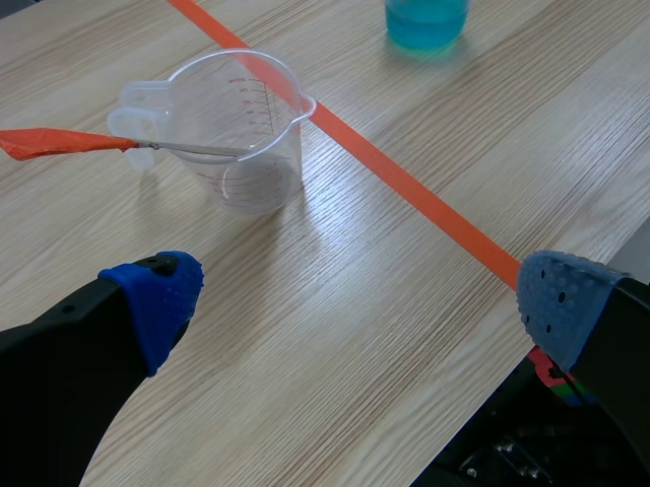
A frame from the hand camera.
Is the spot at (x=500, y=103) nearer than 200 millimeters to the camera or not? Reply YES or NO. NO
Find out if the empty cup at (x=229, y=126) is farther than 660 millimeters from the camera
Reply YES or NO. NO
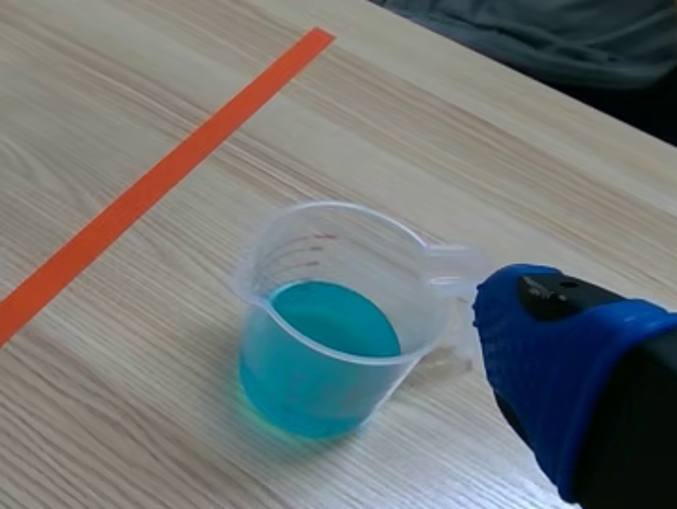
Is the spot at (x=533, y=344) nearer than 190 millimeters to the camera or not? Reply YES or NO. YES
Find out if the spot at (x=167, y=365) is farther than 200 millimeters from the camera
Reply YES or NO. YES
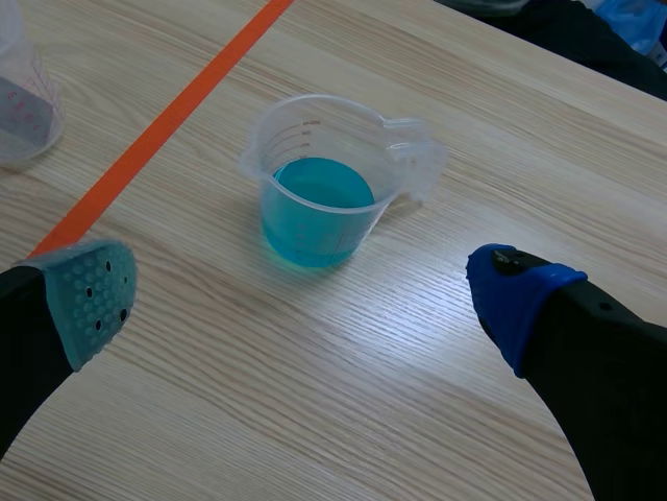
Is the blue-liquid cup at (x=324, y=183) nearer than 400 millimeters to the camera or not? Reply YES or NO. YES
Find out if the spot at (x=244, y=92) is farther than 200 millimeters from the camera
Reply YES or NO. YES
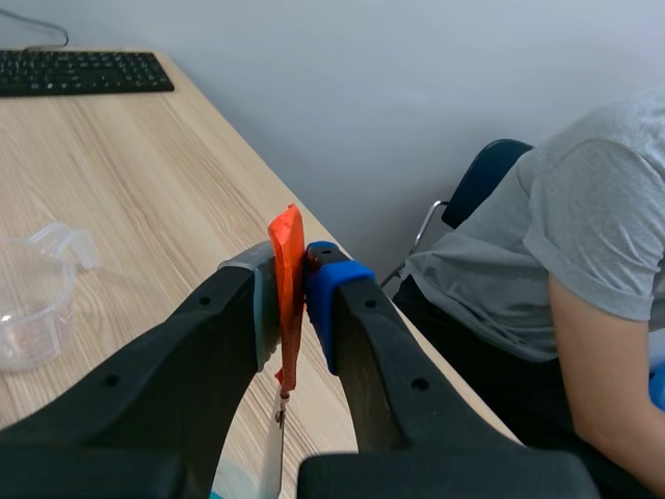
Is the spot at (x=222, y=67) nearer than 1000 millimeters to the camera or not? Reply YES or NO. YES
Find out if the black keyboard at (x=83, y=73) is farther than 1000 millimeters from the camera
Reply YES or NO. NO
